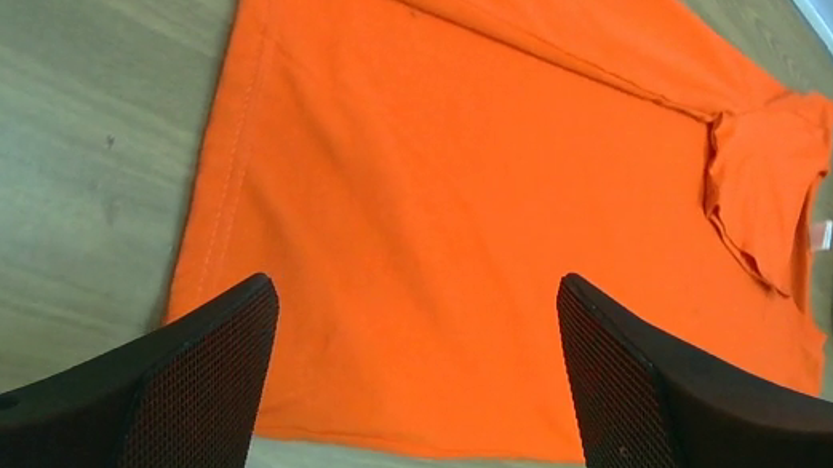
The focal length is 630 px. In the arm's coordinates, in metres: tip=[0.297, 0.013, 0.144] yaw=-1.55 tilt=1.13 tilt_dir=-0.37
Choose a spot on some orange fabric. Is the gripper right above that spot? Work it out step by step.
Orange fabric: at (440, 136)
Going straight down, the gripper lands at: (215, 276)
Gap right in the image ≈ 0.117 m
Gap up in the image ≈ 0.074 m
Image right, in the arm's axes = (cos(yaw), sin(yaw)) = (cos(-1.55), sin(-1.55)) = (0.021, -1.000)
Image up, in the arm's axes = (-sin(yaw), cos(yaw)) = (1.000, 0.021)
Move = gap right · image right + gap up · image up = 0.117 · (0.021, -1.000) + 0.074 · (1.000, 0.021) = (0.076, -0.115) m
Goal = tip + move = (0.297, 0.013) + (0.076, -0.115) = (0.373, -0.102) m
Distance to move = √(0.076² + (-0.115)²) = 0.138 m
Lined up (within 0.02 m)? 0.138 ≥ 0.02, so no
